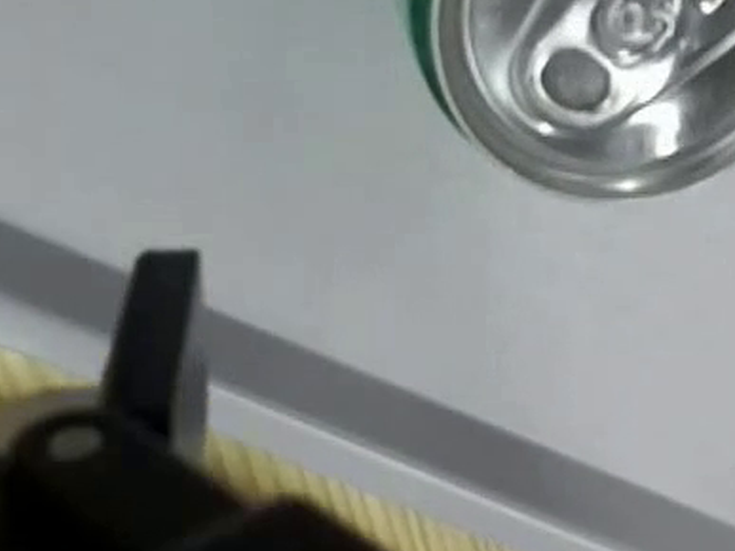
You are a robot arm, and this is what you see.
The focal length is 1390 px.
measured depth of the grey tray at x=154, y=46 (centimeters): 28.7
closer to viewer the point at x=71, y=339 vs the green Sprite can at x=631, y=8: green Sprite can at x=631, y=8
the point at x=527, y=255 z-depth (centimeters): 31.3
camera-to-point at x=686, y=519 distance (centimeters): 34.4
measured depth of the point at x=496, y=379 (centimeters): 32.5
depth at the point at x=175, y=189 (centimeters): 30.0
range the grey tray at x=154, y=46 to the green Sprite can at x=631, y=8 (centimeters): 12.8
